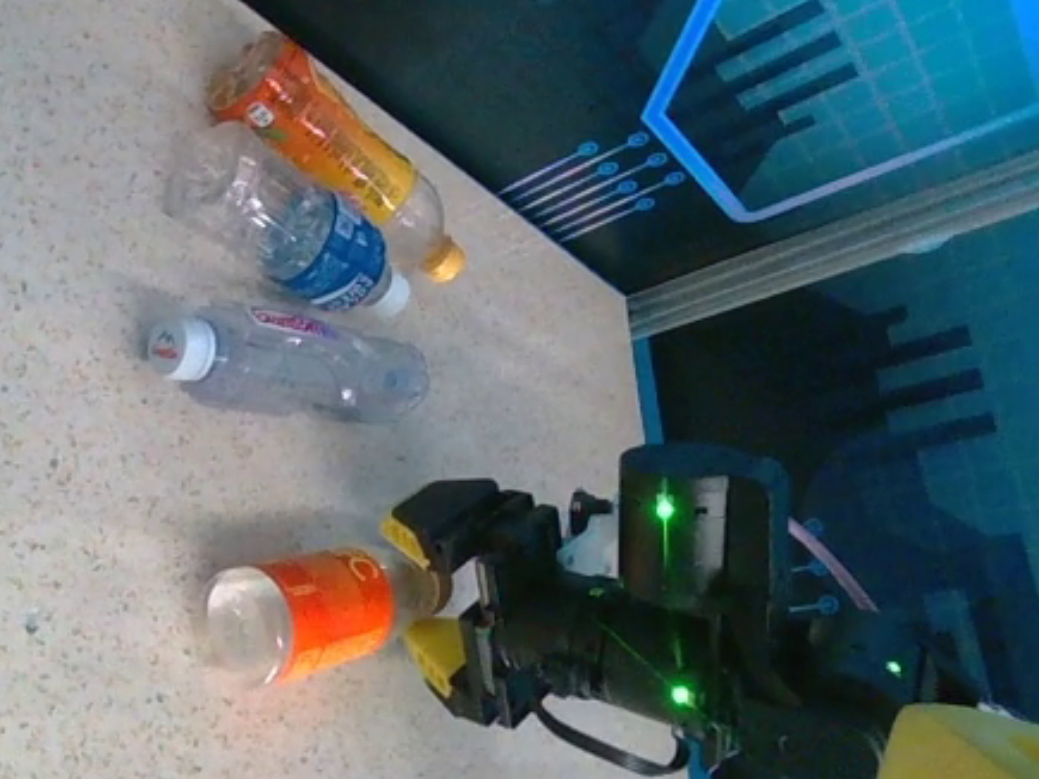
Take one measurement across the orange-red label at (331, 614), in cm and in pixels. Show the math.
Real size ≈ 5.3 cm
Edge pixels: (321, 555), (339, 661)
Size in pixels = √((339 − 321)² + (661 − 555)²) = 108 px
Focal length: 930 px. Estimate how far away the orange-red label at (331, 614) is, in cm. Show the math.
Depth = focal length × real size ÷ size in pixels = 930 × 5.3 ÷ 108 = 45.6 cm
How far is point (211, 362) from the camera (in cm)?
45.4
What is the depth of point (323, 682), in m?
0.511
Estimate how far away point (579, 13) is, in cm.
66.2
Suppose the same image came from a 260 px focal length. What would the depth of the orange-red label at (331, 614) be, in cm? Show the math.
Depth = focal length × real size ÷ size in pixels = 260 × 5.3 ÷ 108 = 12.8 cm
